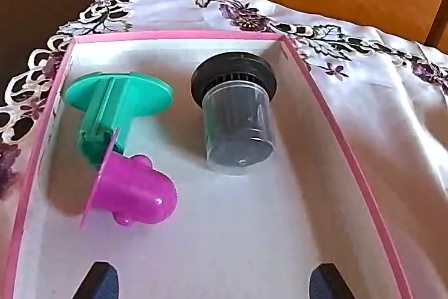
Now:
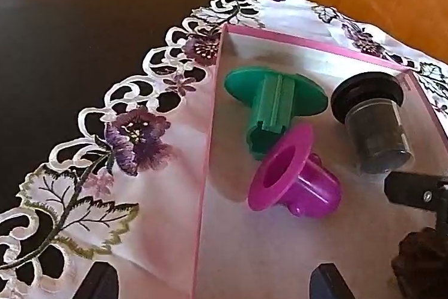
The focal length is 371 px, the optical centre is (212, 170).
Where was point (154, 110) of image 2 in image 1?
[8, 139]
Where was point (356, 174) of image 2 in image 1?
[208, 168]
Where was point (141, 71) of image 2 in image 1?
[2, 102]
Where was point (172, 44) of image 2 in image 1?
[33, 67]
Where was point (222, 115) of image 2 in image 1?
[68, 131]
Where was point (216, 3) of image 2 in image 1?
[85, 14]
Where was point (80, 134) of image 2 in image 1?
out of view
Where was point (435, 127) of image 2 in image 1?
[312, 95]
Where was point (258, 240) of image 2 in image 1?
[92, 257]
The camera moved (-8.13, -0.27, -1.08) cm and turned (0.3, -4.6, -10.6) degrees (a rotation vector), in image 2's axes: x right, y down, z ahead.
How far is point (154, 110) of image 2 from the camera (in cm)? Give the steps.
Match in image 1: (8, 139)
Lens distortion: too large to triangulate
Estimated depth ≈ 26.5 cm
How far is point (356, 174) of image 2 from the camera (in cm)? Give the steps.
Match in image 1: (208, 168)
Lens distortion: too large to triangulate
Estimated depth ≈ 24.6 cm
